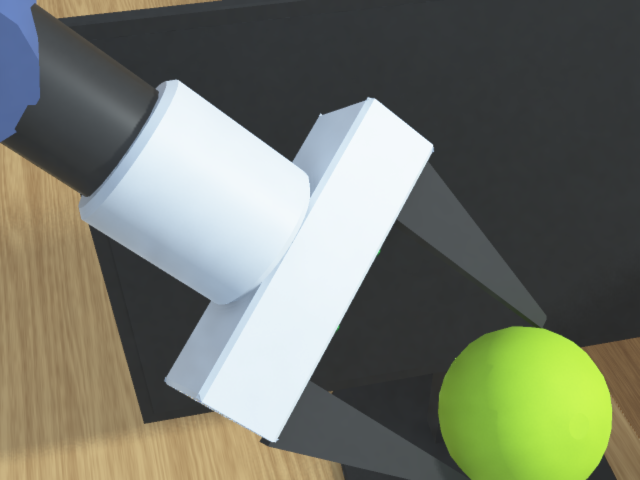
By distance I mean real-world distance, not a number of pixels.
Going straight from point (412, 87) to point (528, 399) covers 18 cm.
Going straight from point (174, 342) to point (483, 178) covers 22 cm.
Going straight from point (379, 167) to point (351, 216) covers 2 cm.
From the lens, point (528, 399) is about 34 cm away.
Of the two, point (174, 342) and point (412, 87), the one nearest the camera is point (412, 87).
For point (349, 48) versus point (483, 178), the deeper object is point (483, 178).
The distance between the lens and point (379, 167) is 33 cm.
